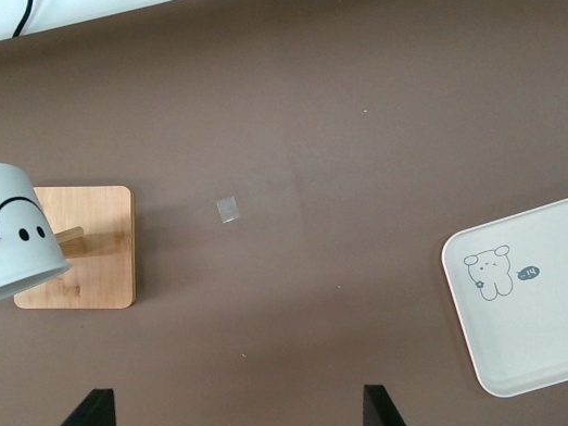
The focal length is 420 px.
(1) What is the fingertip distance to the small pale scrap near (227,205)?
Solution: 399 mm
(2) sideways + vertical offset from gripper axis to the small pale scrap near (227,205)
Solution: left by 43 mm; up by 69 mm
